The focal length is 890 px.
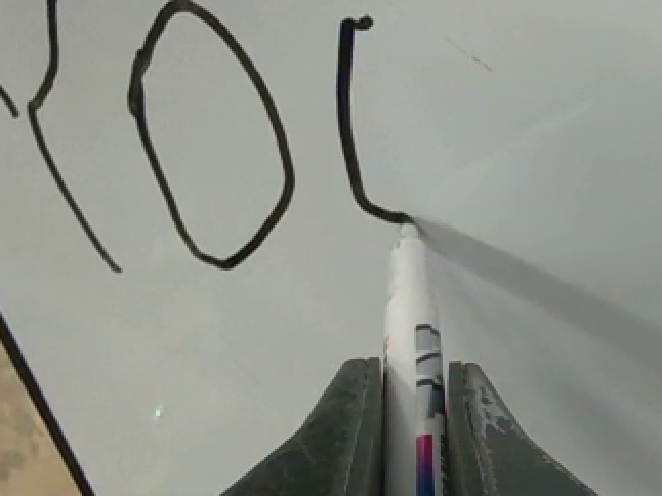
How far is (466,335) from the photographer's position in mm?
197

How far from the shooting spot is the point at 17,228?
0.25m

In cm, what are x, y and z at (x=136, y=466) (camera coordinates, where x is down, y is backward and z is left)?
(6.6, -27.8, 5.8)

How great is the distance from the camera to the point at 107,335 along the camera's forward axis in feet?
0.83

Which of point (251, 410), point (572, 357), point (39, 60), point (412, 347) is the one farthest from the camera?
point (251, 410)

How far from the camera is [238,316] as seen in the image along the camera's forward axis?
22.6cm

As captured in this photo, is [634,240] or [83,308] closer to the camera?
[634,240]

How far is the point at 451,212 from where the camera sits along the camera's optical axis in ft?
0.60

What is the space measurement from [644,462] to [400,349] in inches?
3.30

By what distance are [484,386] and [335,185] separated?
0.08 m

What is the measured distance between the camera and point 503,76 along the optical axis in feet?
0.53

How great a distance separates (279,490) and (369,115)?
10.5 centimetres

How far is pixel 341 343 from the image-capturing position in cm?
21.5

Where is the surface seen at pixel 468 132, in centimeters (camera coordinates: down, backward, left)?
(-2.2, -17.1, -2.7)

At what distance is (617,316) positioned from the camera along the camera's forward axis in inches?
6.94

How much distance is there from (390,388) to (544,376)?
0.228 feet

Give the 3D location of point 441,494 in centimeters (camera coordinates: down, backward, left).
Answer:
(3.1, -11.0, -1.4)

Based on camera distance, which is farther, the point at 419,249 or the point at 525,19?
the point at 419,249

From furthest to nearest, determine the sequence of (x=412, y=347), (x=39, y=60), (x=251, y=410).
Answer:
(x=251, y=410), (x=39, y=60), (x=412, y=347)

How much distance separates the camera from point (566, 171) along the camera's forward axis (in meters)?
0.17

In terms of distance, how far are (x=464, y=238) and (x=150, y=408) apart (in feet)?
0.39

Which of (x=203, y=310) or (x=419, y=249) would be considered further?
(x=203, y=310)

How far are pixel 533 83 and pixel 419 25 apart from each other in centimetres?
2.4
